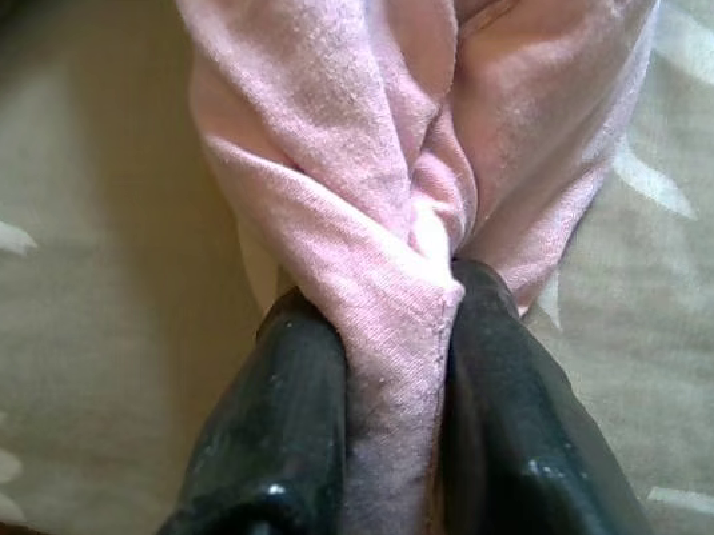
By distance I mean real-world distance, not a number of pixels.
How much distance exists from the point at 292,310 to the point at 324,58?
35 millimetres

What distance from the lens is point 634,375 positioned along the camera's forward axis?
102 millimetres

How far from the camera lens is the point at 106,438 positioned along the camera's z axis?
114 millimetres

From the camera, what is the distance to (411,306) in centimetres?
7.0

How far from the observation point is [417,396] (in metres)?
0.069

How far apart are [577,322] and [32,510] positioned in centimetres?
12.6

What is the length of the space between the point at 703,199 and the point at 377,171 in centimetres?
7.1

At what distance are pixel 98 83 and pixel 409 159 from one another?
6.6 centimetres

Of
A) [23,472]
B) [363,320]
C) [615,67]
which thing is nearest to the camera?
[363,320]

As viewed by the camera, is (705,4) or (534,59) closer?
(534,59)

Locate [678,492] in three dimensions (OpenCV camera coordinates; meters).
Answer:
(0.061, 0.043, 0.098)

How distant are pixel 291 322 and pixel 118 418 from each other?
6.4 cm

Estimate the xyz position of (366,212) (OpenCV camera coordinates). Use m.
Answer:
(0.001, -0.008, 0.075)

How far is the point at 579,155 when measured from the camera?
0.340ft

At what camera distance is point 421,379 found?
0.069 metres

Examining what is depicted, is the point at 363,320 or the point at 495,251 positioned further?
the point at 495,251

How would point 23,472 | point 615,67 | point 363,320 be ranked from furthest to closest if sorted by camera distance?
point 23,472
point 615,67
point 363,320

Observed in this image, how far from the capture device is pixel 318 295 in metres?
0.072

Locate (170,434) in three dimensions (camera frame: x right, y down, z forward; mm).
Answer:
(-40, 35, 112)

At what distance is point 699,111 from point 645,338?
4.7cm

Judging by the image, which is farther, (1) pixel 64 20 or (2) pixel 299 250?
(1) pixel 64 20

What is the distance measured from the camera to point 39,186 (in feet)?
0.362

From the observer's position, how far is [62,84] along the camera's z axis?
111 millimetres
